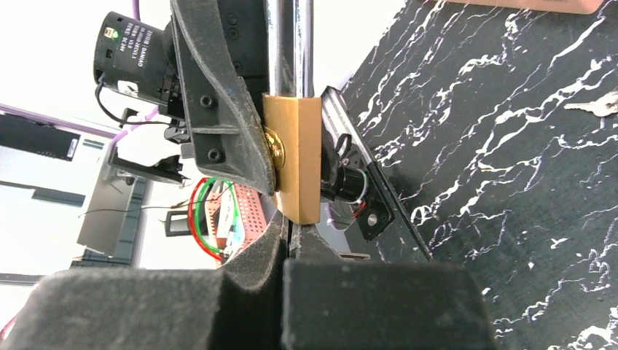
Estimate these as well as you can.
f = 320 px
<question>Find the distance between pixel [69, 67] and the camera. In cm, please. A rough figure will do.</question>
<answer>62 centimeters</answer>
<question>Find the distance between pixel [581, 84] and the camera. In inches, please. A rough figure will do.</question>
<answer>13 inches</answer>
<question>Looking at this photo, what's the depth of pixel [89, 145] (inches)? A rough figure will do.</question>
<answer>117 inches</answer>
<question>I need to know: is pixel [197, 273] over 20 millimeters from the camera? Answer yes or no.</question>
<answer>yes</answer>
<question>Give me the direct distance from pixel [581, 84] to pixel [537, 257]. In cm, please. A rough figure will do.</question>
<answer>19 centimeters</answer>
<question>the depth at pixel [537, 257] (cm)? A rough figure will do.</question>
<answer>33 centimeters</answer>
